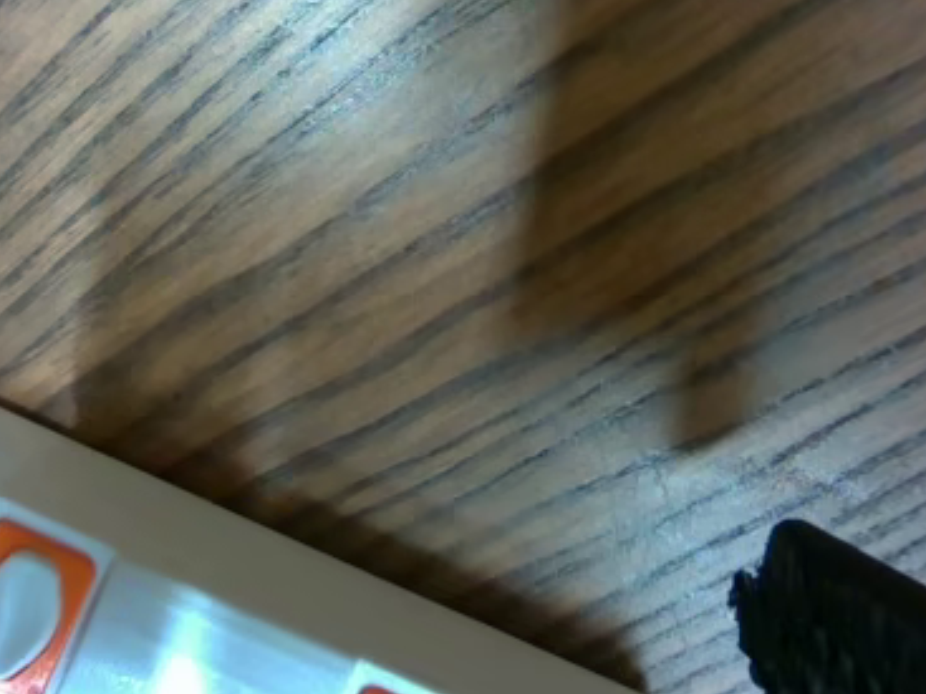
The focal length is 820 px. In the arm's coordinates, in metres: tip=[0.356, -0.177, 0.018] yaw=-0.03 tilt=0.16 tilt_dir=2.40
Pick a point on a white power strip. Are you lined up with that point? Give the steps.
White power strip: at (167, 617)
Going straight down, the gripper lands at: (388, 445)
Error right in the image ≈ -0.027 m
Error up in the image ≈ -0.014 m
Image right, in the arm's axes = (cos(yaw), sin(yaw)) = (cos(-0.03), sin(-0.03)) = (1.000, -0.030)
Image up, in the arm's axes = (-sin(yaw), cos(yaw)) = (0.030, 1.000)
Move = error right × image right + error up × image up = -0.027 × (1.000, -0.030) + (-0.014) × (0.030, 1.000) = (-0.027, -0.013) m
Goal = tip + move = (0.356, -0.177) + (-0.027, -0.013) = (0.329, -0.190) m
Length of the move = √((-0.027)² + (-0.013)²) = 0.030 m
Lined up (within 0.02 m)? 0.030 ≥ 0.02, so no
